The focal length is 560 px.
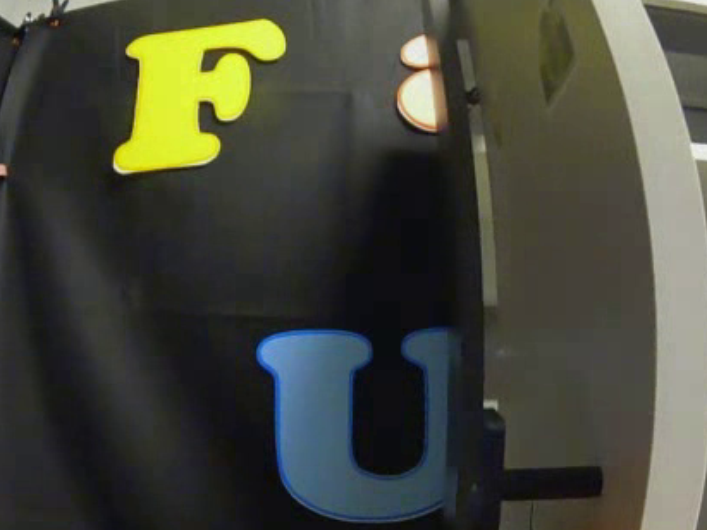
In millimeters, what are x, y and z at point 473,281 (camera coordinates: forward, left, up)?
(362, -81, -11)

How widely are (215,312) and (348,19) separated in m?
0.640

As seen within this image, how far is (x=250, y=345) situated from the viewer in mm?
825

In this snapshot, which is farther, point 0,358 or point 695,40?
point 0,358

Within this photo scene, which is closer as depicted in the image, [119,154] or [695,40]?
[695,40]

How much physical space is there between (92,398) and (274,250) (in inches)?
16.17

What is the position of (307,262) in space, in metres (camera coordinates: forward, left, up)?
(0.842, 0.071, 0.005)

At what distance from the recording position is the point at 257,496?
0.782 meters

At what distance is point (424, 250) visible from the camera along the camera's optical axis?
2.728ft

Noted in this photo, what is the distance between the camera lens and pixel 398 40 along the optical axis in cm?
90.5

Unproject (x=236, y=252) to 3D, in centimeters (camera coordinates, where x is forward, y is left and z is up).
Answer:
(85.0, 18.2, 2.5)

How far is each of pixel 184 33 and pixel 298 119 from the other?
0.322 meters

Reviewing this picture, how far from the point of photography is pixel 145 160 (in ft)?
2.877

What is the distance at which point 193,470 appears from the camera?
0.790 meters

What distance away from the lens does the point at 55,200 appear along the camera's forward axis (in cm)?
86.5

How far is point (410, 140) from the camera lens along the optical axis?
0.866 m

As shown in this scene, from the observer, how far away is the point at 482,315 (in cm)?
36.0

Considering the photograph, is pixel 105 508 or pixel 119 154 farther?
pixel 119 154

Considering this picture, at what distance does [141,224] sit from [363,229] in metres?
0.364

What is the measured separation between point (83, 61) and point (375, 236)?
0.698 metres

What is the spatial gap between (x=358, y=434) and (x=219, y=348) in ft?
0.867
